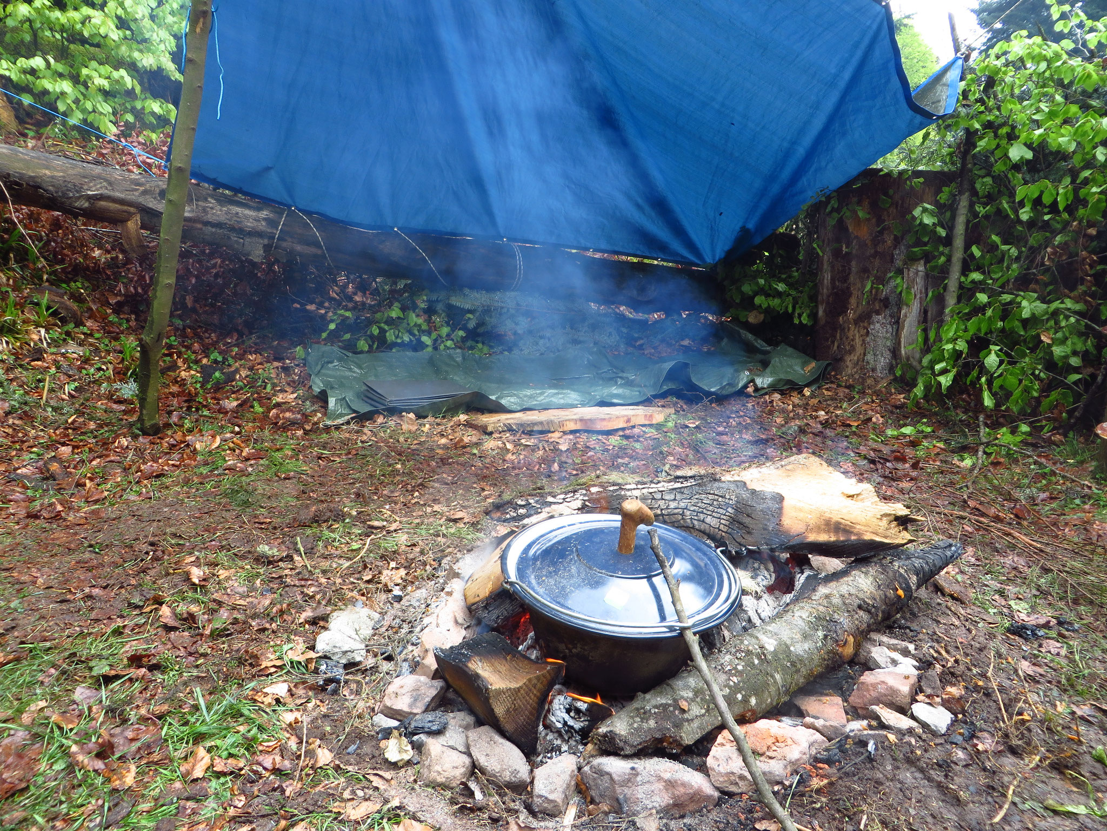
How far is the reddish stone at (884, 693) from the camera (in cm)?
195.9
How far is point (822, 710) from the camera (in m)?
1.963
